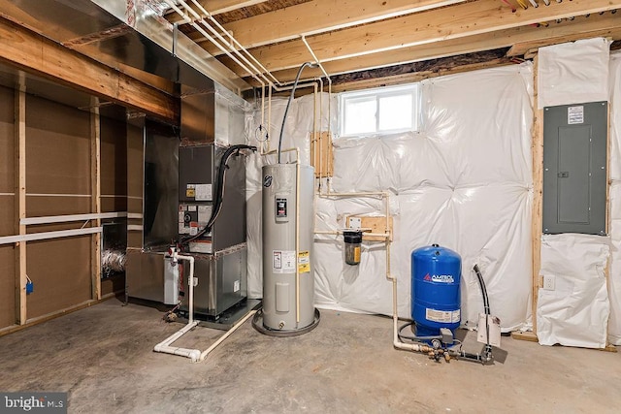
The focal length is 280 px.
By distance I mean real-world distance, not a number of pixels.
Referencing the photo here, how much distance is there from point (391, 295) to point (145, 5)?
3.21 m

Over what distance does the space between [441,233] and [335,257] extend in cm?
116

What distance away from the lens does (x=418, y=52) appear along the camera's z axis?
9.04 feet

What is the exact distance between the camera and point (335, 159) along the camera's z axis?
3189 mm

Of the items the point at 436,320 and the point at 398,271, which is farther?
the point at 398,271

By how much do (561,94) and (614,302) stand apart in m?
1.83

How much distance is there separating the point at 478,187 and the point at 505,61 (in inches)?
49.3

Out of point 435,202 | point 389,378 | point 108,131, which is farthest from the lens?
point 108,131

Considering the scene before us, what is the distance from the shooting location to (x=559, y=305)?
7.88 ft

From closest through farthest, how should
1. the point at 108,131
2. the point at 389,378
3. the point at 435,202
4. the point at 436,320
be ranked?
the point at 389,378
the point at 436,320
the point at 435,202
the point at 108,131

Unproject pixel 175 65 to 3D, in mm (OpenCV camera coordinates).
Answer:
(-1107, -1159, 2268)

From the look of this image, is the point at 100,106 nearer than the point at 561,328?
No

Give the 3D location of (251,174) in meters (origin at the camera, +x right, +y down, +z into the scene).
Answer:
(-0.73, -0.41, 3.43)

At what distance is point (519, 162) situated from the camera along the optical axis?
2.57 m

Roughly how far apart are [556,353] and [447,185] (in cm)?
164

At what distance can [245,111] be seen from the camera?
3.43 m

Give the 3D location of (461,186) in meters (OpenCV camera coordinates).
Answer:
(1.49, -0.20, 2.74)

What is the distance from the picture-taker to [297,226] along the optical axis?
2619 millimetres

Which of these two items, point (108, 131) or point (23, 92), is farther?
point (108, 131)

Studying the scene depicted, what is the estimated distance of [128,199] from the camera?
339 cm

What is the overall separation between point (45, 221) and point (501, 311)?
15.1 feet

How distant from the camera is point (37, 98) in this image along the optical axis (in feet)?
9.32

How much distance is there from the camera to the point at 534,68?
252cm
